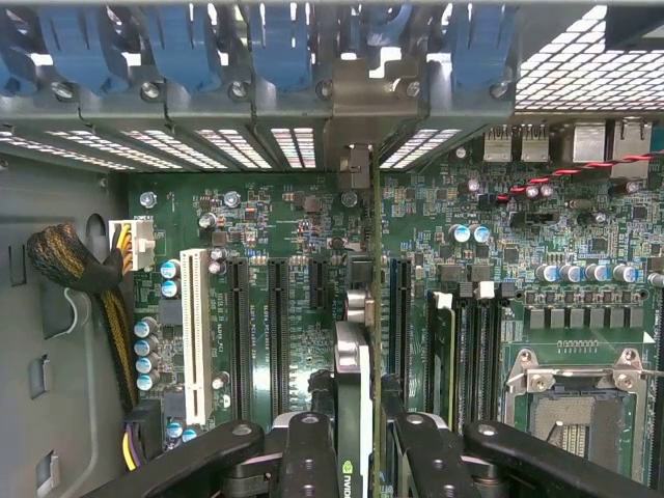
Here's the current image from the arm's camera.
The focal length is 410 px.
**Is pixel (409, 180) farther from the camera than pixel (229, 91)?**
Yes.

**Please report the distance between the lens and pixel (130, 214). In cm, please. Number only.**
20.3

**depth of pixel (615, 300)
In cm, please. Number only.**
21.0

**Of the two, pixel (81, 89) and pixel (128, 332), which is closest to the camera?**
pixel (81, 89)

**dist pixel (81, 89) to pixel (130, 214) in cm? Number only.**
12.0

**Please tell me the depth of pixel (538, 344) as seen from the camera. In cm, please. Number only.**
21.1

